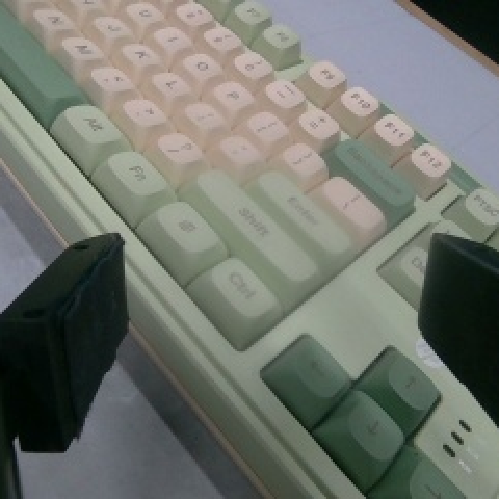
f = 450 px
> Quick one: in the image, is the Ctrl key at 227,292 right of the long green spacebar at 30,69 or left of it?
right
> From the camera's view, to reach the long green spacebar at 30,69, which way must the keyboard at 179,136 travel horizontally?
left
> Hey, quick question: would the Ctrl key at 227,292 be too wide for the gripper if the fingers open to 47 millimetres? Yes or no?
no
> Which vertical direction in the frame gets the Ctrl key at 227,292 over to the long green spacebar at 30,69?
up
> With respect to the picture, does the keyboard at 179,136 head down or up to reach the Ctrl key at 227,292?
down
